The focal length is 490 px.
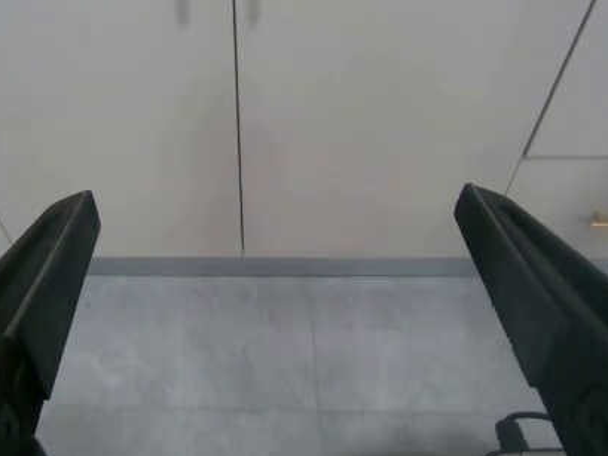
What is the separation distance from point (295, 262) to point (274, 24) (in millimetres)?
504

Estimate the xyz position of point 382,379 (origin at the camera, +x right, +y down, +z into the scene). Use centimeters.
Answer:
(13.0, 26.0, 84.8)

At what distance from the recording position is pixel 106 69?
58.9 centimetres

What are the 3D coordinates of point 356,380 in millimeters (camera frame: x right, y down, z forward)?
(85, 262, 843)

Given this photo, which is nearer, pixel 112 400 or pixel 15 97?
pixel 15 97

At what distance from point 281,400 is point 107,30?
0.61 meters

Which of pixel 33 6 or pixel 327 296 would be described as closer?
pixel 33 6

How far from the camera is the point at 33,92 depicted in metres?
0.60

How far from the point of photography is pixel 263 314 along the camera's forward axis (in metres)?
0.93

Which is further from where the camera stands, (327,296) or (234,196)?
(327,296)

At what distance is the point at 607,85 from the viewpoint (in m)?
0.69

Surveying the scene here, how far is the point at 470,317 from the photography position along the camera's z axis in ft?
3.12

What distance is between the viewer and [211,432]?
75.4cm

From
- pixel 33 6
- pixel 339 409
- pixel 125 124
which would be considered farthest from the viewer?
pixel 339 409

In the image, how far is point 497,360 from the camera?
892 millimetres

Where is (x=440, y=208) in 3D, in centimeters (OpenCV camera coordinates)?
(21.8, -3.1, 82.0)

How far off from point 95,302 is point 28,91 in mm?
458

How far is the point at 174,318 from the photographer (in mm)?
904

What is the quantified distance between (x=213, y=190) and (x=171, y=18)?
276mm

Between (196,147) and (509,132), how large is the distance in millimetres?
446

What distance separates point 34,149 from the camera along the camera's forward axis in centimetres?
66.1

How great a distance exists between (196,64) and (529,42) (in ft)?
1.35

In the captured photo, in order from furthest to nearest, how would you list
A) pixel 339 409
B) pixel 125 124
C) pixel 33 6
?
pixel 339 409, pixel 125 124, pixel 33 6
